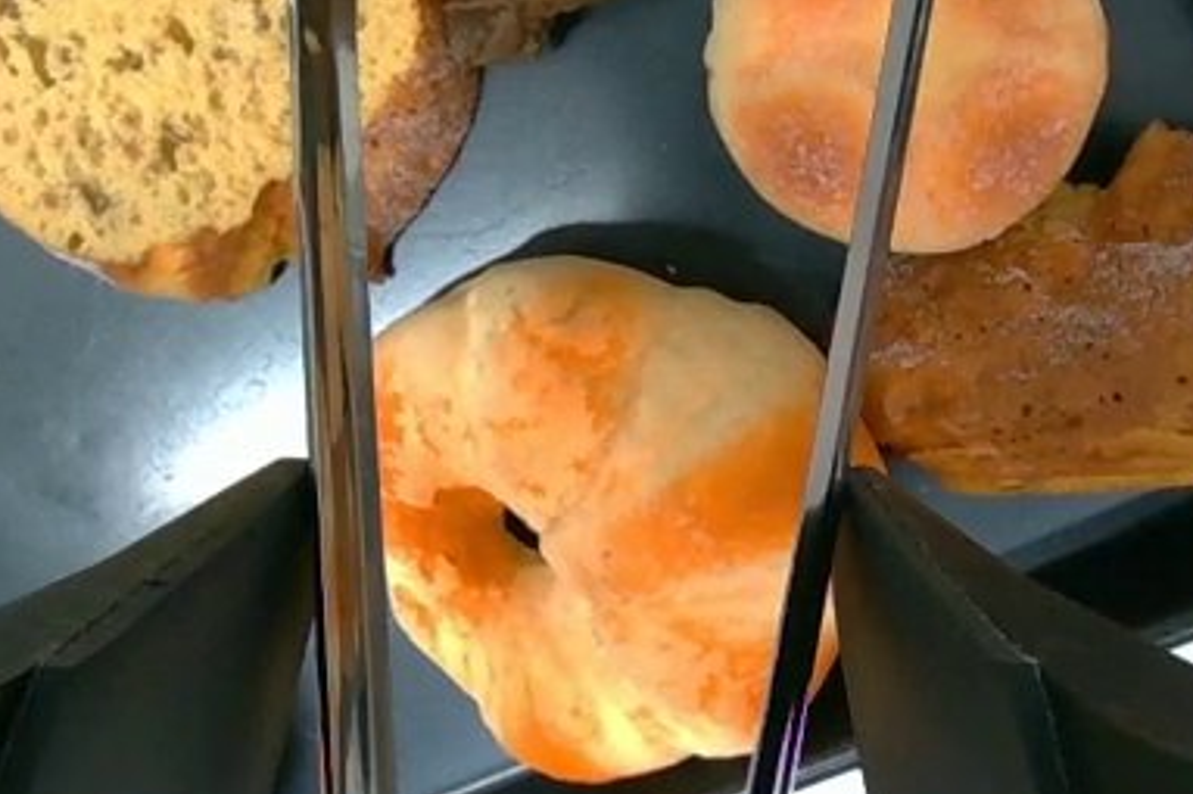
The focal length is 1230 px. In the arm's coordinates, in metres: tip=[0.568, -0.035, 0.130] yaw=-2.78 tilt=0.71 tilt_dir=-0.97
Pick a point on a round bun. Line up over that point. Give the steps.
Round bun: pixel (596, 403)
Spot straight below the gripper: (665, 374)
Gap right in the picture: about -0.012 m
Gap up in the picture: about -0.005 m
Picture right, in the arm's axes = (cos(yaw), sin(yaw)) = (cos(-2.78), sin(-2.78)) = (-0.935, -0.354)
Picture up, in the arm's axes = (-sin(yaw), cos(yaw)) = (0.354, -0.935)
Move = gap right * picture right + gap up * picture up = -0.012 * (-0.935, -0.354) + (-0.005) * (0.354, -0.935) = (0.009, 0.009) m
Target = tip + move = (0.568, -0.035) + (0.009, 0.009) = (0.577, -0.026) m
Distance to move = sqrt(0.009^2 + 0.009^2) = 0.013 m
Lined up already (within 0.02 m)? 0.013 < 0.02, so yes
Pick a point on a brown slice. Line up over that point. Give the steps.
Brown slice: pixel (110, 48)
Spot straight below the gripper: (665, 374)
Gap right in the picture: about -0.111 m
Gap up in the picture: about 0.057 m
Picture right, in the arm's axes = (cos(yaw), sin(yaw)) = (cos(-2.78), sin(-2.78)) = (-0.935, -0.354)
Picture up, in the arm's axes = (-sin(yaw), cos(yaw)) = (0.354, -0.935)
Move = gap right * picture right + gap up * picture up = -0.111 * (-0.935, -0.354) + 0.057 * (0.354, -0.935) = (0.124, -0.014) m
Target = tip + move = (0.568, -0.035) + (0.124, -0.014) = (0.692, -0.049) m
Distance to move = sqrt(0.124^2 + (-0.014)^2) = 0.125 m
Lined up already (within 0.02 m)? 0.125 >= 0.02, so no
